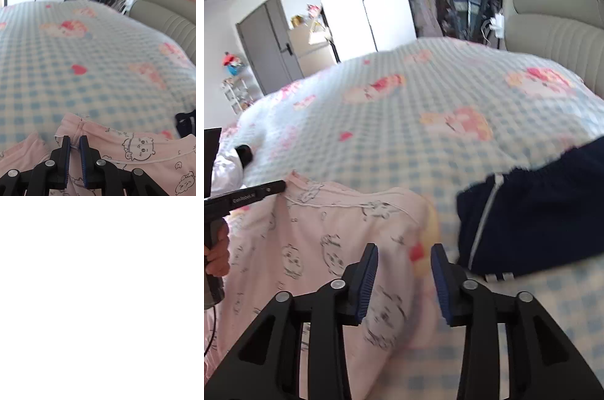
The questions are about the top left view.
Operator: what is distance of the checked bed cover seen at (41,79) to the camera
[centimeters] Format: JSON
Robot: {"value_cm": 22.0}
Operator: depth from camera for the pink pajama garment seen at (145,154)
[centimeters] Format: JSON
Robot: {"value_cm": 13.1}
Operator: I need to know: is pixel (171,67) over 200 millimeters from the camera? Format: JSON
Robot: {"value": true}
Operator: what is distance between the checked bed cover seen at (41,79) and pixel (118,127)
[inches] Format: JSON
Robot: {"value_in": 6.7}
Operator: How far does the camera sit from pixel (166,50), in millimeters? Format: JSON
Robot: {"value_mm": 490}
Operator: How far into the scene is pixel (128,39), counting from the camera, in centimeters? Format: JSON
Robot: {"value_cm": 50.7}
